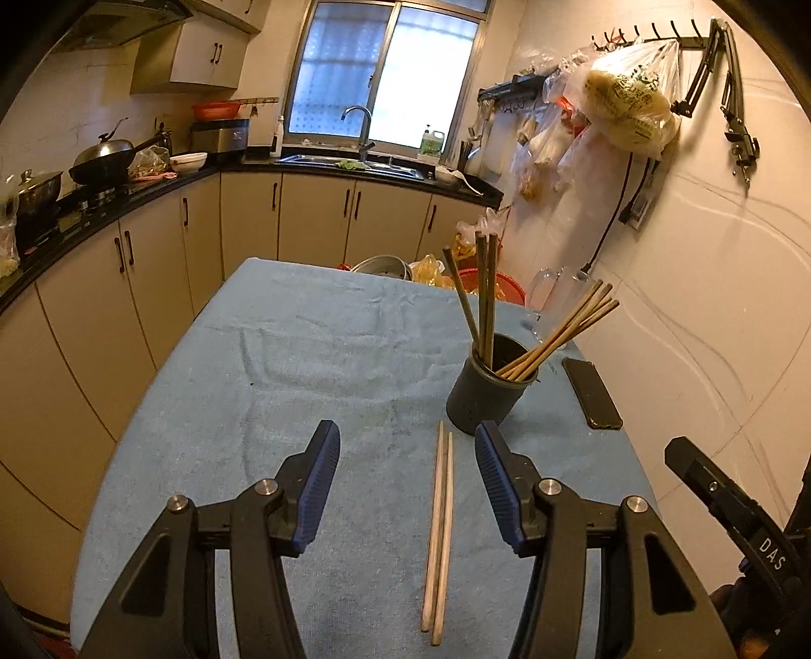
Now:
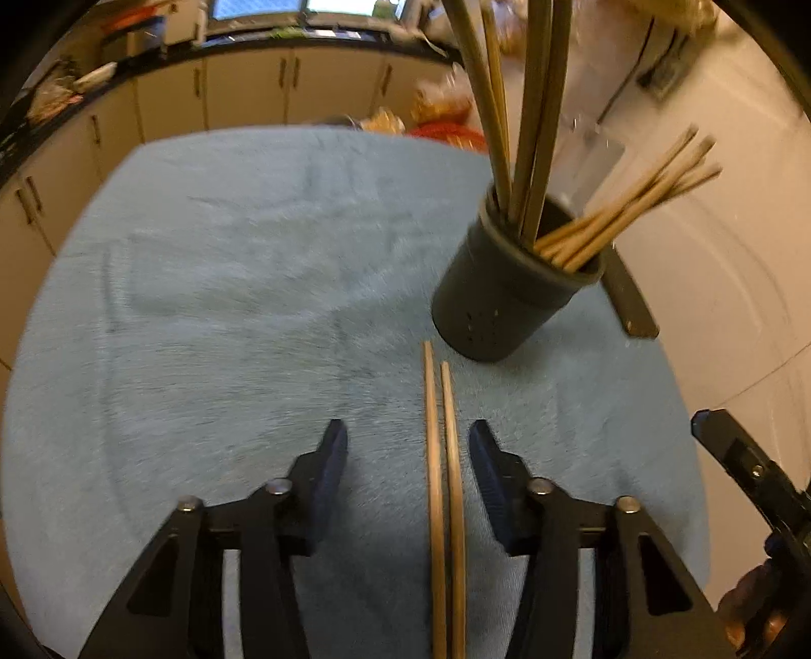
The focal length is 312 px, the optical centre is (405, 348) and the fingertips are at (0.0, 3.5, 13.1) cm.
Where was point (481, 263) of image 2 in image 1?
[468, 379]
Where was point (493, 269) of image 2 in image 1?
[474, 382]
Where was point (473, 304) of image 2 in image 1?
[466, 400]
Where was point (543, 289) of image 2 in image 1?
[500, 391]
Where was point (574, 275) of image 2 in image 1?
[519, 383]
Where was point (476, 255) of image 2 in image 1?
[466, 375]
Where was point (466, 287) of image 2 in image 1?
[462, 391]
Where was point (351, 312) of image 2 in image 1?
[401, 401]
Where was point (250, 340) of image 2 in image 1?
[345, 407]
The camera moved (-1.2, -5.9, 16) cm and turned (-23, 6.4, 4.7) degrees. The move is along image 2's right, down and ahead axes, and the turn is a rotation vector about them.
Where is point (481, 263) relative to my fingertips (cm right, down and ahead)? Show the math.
Same point in image 1: (468, 379)
Lens distortion: small
Without the rotation = (468, 379) rotated by (23, -6.4, -4.7) degrees = (431, 247)
Parallax in x = 431 − 481 = -50 px
Pixels from centre = 431 − 405 = 26 px
Depth = (focal length × move right − pixels from centre × move ahead) / parallax = (312 × (-1.2) − 26 × 16) / (-50) = (-374.4 − 416) / (-50) = -790.4 / (-50) = 15.8 cm
Right of the camera ≈ 4.1 cm
Down from the camera ≈ -4.5 cm
From the fingertips = (right, down, depth) − fingertips = (4.1, -4.5, 15.8) − (0.0, 3.5, 13.1) = (4.1, -8.0, 2.7) cm
Between the fingers? no
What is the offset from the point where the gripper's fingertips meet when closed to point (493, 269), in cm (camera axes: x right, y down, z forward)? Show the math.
Same point in image 1: (474, 382)
Lens distortion: small
Without the rotation = (474, 382) rotated by (23, -6.4, -4.7) degrees = (437, 250)
Parallax in x = 437 − 493 = -56 px
Pixels from centre = 437 − 405 = 32 px
Depth = (focal length × move right − pixels from centre × move ahead) / parallax = (312 × (-1.2) − 32 × 16) / (-56) = (-374.4 − 512) / (-56) = -886.4 / (-56) = 15.8 cm
Right of the camera ≈ 4.7 cm
Down from the camera ≈ -4.2 cm
From the fingertips = (right, down, depth) − fingertips = (4.7, -4.2, 15.8) − (0.0, 3.5, 13.1) = (4.7, -7.7, 2.7) cm
Between the fingers? no
